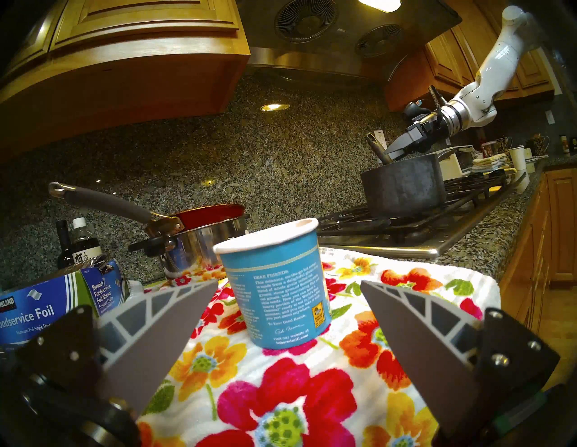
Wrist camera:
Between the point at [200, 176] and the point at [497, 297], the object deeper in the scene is the point at [200, 176].
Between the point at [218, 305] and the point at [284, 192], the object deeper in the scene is the point at [284, 192].
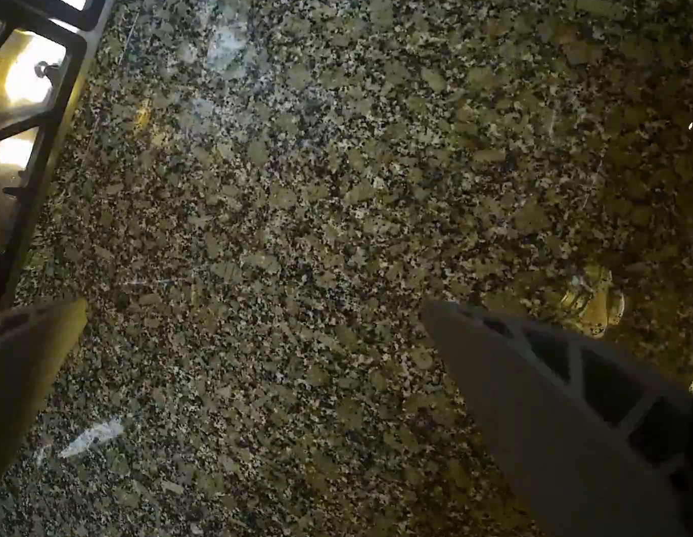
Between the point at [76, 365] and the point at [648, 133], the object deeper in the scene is the point at [76, 365].
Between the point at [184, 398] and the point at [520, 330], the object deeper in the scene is the point at [184, 398].
